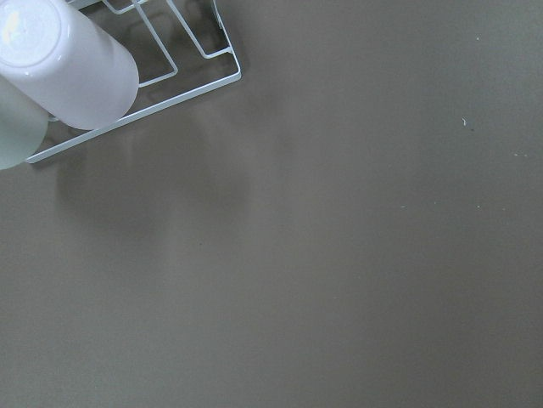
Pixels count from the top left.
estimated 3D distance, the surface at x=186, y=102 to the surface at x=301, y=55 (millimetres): 124
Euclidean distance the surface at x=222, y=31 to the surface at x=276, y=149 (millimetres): 129
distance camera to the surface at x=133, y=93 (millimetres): 300
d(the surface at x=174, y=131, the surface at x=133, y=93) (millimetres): 89
